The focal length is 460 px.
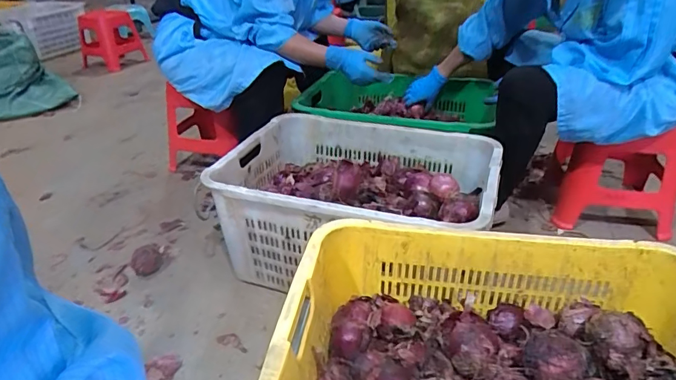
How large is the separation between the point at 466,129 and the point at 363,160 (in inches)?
10.86

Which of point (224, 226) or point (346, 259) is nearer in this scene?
point (346, 259)

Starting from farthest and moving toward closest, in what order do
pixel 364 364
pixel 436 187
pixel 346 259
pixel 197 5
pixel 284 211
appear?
pixel 197 5 → pixel 436 187 → pixel 284 211 → pixel 346 259 → pixel 364 364

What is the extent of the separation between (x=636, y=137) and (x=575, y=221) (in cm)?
32.8

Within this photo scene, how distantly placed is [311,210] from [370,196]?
185 mm

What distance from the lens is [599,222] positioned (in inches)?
51.43

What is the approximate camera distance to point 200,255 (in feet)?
4.044

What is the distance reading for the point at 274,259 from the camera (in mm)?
1016

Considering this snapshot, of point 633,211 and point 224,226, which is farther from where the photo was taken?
point 633,211

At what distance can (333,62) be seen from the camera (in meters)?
1.291

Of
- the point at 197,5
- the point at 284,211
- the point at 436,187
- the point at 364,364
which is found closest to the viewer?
the point at 364,364

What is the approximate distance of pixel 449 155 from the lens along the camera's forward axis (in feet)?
3.700

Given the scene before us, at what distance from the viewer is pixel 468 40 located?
1369 millimetres

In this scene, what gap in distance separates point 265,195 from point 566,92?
693 mm

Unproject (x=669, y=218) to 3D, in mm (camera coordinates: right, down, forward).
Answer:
(881, 75, 1215)

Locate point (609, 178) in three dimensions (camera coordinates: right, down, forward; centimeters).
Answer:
(89.8, -3.9, 151.1)

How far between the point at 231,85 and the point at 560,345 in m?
0.967

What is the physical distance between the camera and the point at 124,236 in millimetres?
1286

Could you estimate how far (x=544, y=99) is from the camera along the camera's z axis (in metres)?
0.977

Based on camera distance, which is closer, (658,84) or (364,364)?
(364,364)

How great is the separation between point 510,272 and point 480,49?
2.823 ft

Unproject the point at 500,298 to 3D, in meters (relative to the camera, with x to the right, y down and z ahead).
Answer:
(0.284, 0.191, 0.802)

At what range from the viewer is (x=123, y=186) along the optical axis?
1.542 meters
